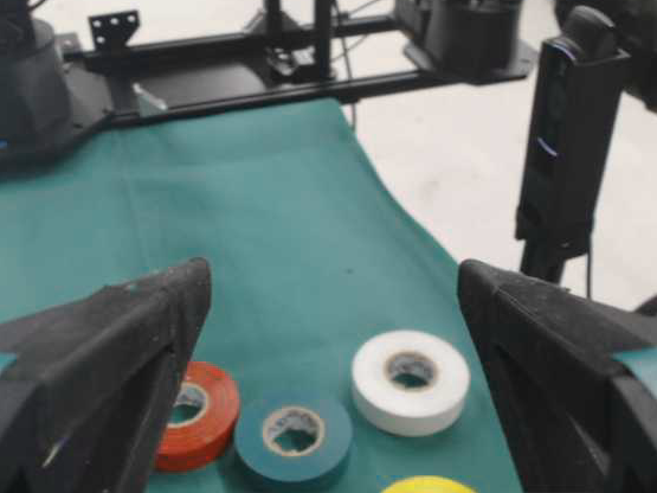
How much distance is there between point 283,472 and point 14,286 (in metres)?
0.279

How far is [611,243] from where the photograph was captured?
76.68 inches

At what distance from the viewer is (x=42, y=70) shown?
0.700m

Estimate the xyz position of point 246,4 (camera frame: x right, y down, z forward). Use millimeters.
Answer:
(-307, -912, 2832)

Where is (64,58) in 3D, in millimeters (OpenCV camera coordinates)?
(-306, -218, 872)

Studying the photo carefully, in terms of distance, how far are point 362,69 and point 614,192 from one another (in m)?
0.953

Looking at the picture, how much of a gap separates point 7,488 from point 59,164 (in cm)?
67.4

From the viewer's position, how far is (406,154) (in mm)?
2305

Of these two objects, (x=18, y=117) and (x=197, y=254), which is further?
(x=18, y=117)

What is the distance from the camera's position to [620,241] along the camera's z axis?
6.408ft

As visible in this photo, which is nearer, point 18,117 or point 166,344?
point 166,344

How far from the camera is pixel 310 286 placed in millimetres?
589

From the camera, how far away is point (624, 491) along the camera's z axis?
95 millimetres

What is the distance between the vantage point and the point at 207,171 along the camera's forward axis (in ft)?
2.352

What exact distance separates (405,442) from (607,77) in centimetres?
24.8

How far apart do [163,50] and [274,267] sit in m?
0.409

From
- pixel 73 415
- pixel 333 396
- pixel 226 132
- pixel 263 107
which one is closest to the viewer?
pixel 73 415

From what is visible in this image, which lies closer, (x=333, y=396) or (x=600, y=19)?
(x=600, y=19)

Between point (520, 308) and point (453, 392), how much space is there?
366mm

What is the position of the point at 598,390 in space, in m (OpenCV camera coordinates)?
(0.036, 0.019, 0.101)

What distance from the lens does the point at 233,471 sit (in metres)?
0.454

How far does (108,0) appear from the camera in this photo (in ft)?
9.280

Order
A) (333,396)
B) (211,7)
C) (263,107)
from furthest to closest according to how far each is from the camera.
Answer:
(211,7) > (263,107) > (333,396)
